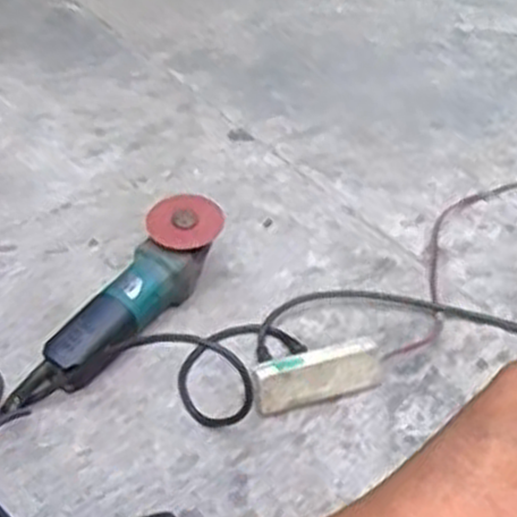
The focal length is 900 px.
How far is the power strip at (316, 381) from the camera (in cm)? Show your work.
Endpoints: (254, 392), (381, 361)
Physical size ≈ 13.2 cm
Size in pixels = √((381 - 254)² + (392 - 361)²) = 131 px
Distance from the camera = focal length · physical size / size in pixels = 900 · 13.2 / 131 = 90.7 cm
